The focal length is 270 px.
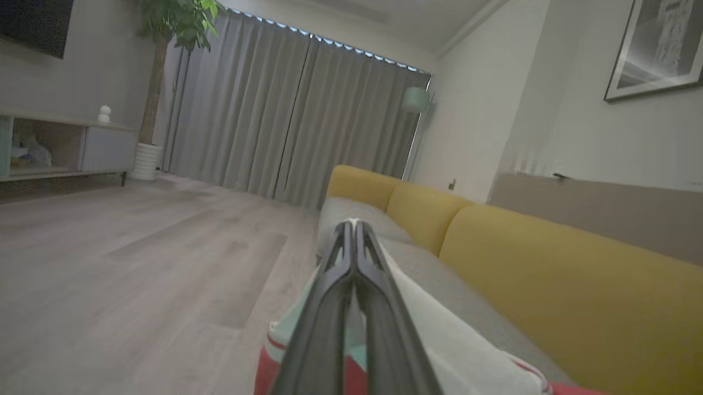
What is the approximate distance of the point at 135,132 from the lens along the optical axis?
2.099 meters

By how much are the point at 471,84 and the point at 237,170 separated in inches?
104.73

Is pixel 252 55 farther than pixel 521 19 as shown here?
Yes

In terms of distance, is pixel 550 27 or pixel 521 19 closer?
pixel 550 27

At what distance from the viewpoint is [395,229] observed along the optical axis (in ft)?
5.841

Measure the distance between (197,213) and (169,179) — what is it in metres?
1.159

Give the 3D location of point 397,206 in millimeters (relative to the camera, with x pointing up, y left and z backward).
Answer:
(29, -396, -2320)

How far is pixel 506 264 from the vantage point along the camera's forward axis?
97.9 cm

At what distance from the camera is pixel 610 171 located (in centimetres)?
122.7

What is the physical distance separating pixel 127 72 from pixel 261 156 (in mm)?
1431

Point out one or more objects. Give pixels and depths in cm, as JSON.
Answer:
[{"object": "yellow backrest", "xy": [550, 263], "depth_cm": 80.9}]

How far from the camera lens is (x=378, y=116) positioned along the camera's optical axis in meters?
3.335

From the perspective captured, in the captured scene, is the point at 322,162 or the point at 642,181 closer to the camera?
the point at 642,181

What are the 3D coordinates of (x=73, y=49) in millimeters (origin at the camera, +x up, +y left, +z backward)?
(1124, 1940, -1744)

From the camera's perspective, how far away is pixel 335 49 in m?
3.153

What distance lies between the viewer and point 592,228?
1008 mm

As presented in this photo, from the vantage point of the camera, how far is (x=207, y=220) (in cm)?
197.3

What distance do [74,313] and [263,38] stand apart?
10.546ft
